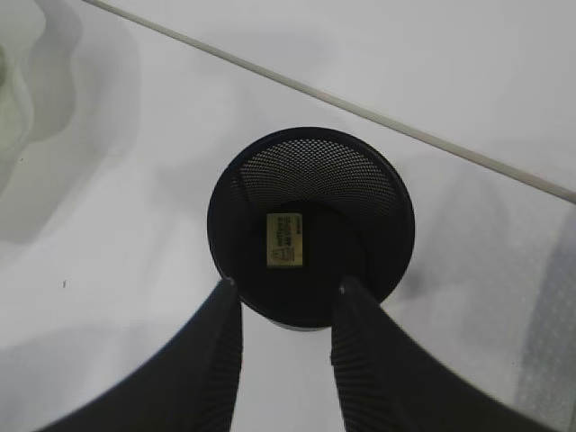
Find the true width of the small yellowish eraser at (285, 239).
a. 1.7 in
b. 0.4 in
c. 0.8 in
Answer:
c.
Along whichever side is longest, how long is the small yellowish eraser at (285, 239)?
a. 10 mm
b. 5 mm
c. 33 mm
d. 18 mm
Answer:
c.
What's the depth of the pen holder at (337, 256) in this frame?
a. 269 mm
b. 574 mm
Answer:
a.
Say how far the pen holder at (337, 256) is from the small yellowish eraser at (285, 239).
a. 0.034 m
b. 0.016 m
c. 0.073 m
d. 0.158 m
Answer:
a.
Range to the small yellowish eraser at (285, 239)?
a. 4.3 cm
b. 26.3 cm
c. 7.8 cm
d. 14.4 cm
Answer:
b.
